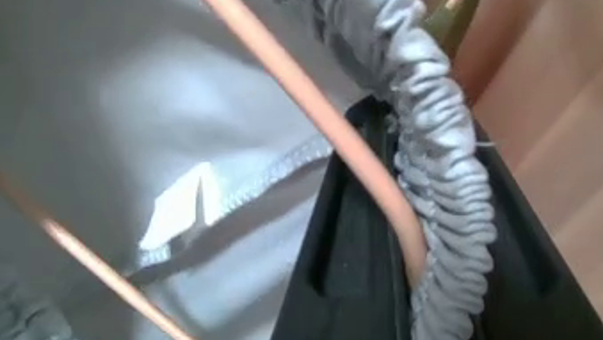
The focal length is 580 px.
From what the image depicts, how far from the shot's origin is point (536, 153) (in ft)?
2.191

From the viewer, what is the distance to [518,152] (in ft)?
2.243

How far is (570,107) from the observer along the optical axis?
61.5 centimetres

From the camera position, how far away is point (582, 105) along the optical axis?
1.987 feet

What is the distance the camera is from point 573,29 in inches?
22.62

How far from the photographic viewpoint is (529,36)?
1.998ft

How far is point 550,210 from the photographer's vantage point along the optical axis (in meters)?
0.691

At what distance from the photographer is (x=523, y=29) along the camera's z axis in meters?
0.608
